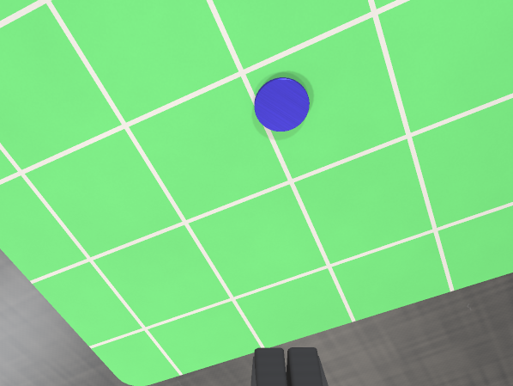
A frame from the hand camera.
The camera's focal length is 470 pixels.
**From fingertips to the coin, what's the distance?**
Approx. 100 millimeters

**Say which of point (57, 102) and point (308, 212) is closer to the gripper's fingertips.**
Point (308, 212)

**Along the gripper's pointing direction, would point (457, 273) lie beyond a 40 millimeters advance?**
Yes

